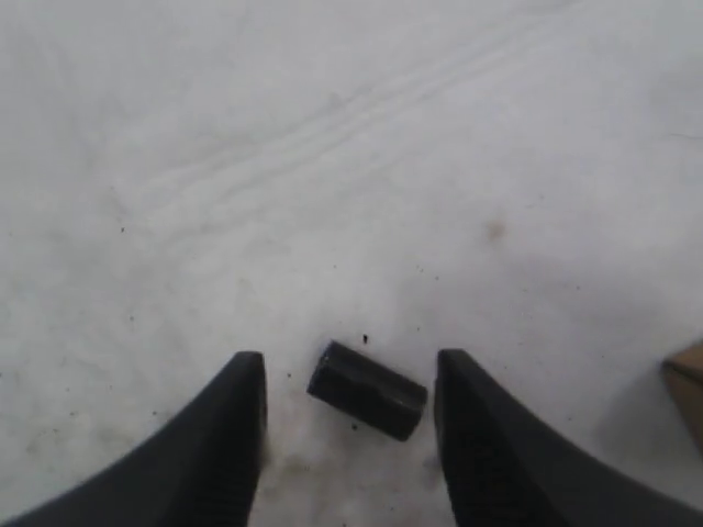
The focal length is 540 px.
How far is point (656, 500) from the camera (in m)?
0.07
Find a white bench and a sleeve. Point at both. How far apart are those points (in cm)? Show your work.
White bench: at (328, 131), depth ≈ 17.6 cm
Sleeve: at (367, 391), depth ≈ 16.5 cm
Offset in the image plane ≈ 8.3 cm
Depth offset = 17.6 - 16.5 = 1.1 cm
Straight-line distance = sqrt(offset in the image plane^2 + depth offset^2) = sqrt(8.3^2 + 1.1^2) = 8.4 cm
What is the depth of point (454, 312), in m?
0.18
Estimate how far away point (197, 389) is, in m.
0.18
